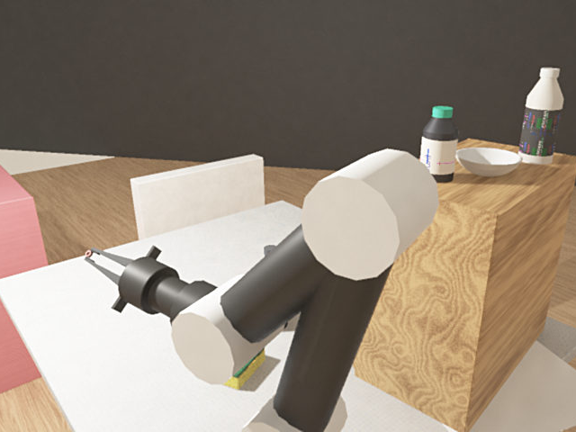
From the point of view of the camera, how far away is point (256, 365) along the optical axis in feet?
3.220

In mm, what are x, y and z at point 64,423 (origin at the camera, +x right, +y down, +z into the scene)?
(-780, 727, 1801)

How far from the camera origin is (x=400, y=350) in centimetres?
85.5

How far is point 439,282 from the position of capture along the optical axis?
759mm

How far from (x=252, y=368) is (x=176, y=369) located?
152mm

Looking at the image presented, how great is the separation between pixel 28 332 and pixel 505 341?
0.985 m

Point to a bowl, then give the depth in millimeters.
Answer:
(488,158), 877 millimeters

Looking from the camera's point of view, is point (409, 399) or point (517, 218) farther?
point (409, 399)

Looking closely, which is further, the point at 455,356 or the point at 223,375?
the point at 455,356

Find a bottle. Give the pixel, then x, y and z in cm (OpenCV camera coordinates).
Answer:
(440, 145), at (24.1, -11.1, 77.0)

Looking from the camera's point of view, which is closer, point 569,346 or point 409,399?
point 409,399

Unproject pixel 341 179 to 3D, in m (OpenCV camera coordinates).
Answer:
(0.047, -0.032, 0.433)

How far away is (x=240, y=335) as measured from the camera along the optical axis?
1.942ft

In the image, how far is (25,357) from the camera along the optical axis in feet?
6.465

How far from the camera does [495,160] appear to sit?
870 mm

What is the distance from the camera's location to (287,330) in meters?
1.102

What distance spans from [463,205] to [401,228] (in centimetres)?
31.4

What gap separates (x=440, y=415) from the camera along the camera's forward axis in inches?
32.85

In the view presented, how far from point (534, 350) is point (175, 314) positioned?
764 millimetres
